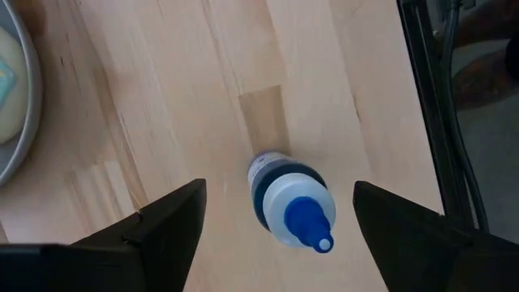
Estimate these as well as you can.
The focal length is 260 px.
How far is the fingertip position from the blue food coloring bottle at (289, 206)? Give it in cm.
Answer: 1.3 centimeters
